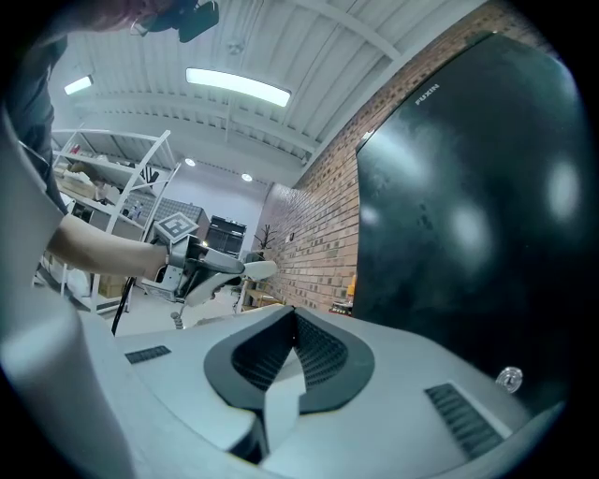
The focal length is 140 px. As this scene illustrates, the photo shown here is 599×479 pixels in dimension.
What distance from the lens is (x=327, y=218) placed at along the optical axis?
3.664 ft

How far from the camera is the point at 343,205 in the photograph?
960 millimetres

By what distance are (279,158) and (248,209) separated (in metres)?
3.781

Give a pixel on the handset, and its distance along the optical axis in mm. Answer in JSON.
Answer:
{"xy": [255, 269], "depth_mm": 298}

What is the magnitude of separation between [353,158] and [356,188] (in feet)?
1.044

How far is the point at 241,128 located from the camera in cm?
186.0

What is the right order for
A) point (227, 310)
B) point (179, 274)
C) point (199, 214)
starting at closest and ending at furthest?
point (179, 274) → point (199, 214) → point (227, 310)

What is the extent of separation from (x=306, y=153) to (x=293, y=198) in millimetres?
781

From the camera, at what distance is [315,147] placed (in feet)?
6.313

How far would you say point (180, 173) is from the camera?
15.001ft

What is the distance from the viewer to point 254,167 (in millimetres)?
2243

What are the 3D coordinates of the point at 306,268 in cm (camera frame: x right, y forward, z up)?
(6.4, 119.1, -25.8)

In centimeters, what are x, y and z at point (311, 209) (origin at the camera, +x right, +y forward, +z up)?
(12.8, 146.0, 30.3)

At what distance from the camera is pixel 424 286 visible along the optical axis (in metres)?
0.113

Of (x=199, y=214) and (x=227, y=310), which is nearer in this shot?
(x=199, y=214)

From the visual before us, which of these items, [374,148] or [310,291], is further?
[310,291]

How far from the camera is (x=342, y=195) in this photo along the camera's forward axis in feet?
3.290
